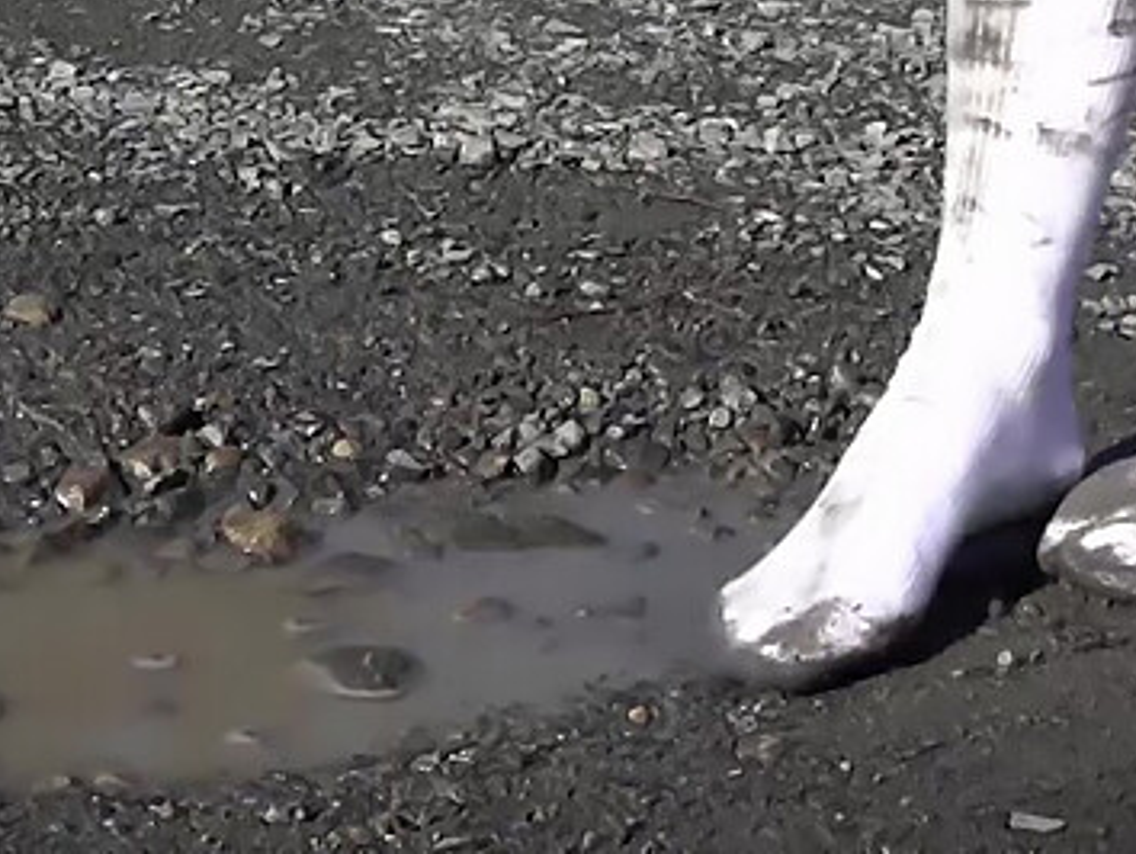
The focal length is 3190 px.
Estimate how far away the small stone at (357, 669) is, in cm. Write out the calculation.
Endpoints: (308, 668), (422, 668)
Actual size ≈ 7.7 cm
Apparent size = 422 - 308 = 114 px
Distance from the camera = focal length × actual size / apparent size = 3190 × 7.7 / 114 = 215.5 cm
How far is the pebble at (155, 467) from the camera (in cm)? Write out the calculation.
Endpoints: (121, 472), (184, 437)
Actual size ≈ 5.4 cm
Apparent size = √((184 - 121)² + (472 - 437)²) = 72 px
Distance from the camera = focal length × actual size / apparent size = 3190 × 5.4 / 72 = 239.2 cm
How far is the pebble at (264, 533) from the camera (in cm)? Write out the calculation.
Endpoints: (218, 520), (301, 545)
Actual size ≈ 6.3 cm
Apparent size = √((301 - 218)² + (545 - 520)²) = 87 px
Distance from the camera = focal length × actual size / apparent size = 3190 × 6.3 / 87 = 231.0 cm
